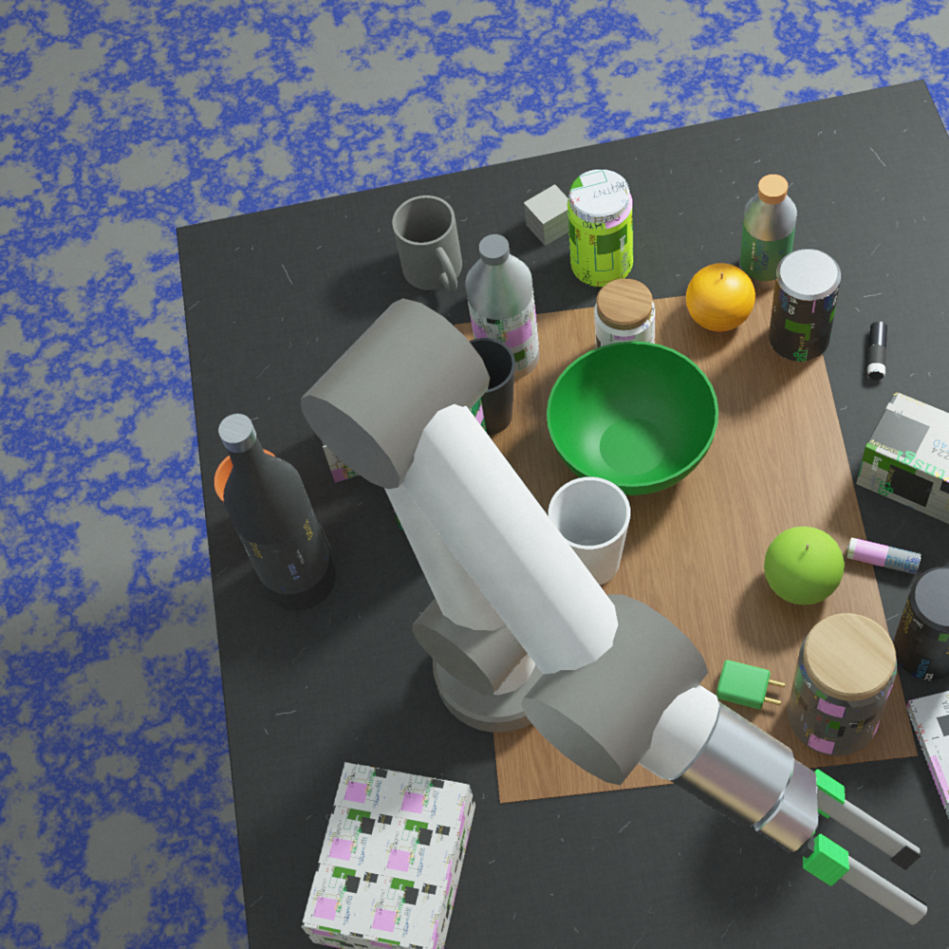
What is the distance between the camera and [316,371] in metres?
1.79

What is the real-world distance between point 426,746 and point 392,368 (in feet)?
1.73

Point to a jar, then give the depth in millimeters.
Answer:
[623, 313], 1661 millimeters

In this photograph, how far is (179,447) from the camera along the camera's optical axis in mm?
2625

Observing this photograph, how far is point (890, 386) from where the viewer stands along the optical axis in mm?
1708

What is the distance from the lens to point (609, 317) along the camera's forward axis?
166.1cm

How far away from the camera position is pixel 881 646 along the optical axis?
1399 mm

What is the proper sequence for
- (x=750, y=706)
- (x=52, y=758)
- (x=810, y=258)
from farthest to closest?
(x=52, y=758) → (x=810, y=258) → (x=750, y=706)

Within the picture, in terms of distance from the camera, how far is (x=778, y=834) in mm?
1196

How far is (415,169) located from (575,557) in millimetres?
1798

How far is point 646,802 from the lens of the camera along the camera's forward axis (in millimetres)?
1506

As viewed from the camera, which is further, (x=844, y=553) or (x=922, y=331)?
(x=922, y=331)

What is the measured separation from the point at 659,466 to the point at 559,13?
1.61 meters

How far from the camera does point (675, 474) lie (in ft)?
5.23

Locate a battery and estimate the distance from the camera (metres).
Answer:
(883, 555), 1.587 metres

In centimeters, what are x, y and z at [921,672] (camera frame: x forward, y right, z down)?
(152.3, 42.9, 19.0)

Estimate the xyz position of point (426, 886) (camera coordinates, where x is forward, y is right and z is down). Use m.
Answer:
(1.423, -0.043, 0.370)

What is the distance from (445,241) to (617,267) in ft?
0.64

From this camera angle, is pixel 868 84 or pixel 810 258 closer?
pixel 810 258
